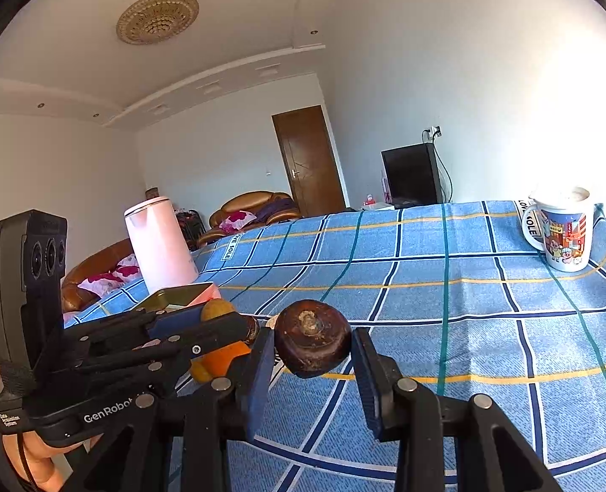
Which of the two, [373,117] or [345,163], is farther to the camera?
[345,163]

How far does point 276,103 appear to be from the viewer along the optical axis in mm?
4074

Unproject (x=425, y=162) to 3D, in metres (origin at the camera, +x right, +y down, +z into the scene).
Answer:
(0.763, -0.540, 1.448)

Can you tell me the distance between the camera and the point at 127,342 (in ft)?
0.453

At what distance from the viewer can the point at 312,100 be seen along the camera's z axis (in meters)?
4.135

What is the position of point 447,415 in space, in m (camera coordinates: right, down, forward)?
(0.043, 0.050, 0.056)

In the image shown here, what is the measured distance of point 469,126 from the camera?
44.06 inches

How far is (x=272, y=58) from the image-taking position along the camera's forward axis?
3093 mm

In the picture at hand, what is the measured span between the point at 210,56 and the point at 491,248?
379.6 cm

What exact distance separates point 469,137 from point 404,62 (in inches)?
32.28

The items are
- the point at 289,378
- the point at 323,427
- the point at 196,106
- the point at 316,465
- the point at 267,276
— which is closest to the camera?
the point at 316,465

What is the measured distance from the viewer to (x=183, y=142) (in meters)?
4.038

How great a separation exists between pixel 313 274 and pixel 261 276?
107 millimetres

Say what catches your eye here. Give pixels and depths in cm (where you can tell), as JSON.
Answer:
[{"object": "orange fruit", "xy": [224, 357]}, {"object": "box", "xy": [181, 296], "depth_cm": 40.9}]

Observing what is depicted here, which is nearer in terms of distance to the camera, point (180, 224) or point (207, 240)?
point (207, 240)

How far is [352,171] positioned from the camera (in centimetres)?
383.4

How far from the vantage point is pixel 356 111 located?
2.826m

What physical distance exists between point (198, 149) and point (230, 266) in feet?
14.095
